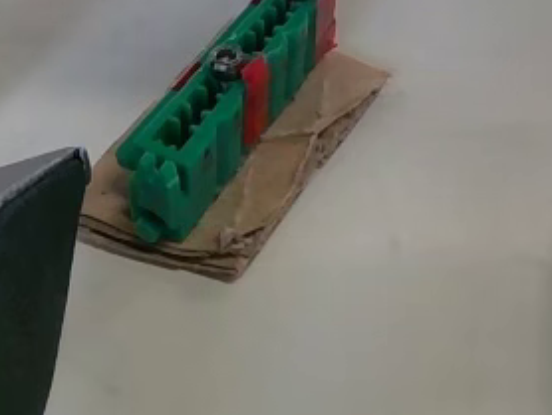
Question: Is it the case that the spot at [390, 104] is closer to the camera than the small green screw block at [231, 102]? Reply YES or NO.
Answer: NO.

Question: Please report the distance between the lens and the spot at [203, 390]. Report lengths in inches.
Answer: Roughly 3.7 inches from the viewpoint.

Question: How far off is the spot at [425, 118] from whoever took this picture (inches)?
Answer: I'd estimate 4.8 inches.

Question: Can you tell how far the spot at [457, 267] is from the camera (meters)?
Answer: Somewhere near 0.105 meters.

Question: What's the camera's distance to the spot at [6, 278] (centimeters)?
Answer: About 7.3 centimeters from the camera.

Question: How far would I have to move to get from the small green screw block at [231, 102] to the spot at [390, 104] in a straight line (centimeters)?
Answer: I'd say 3.3 centimeters.

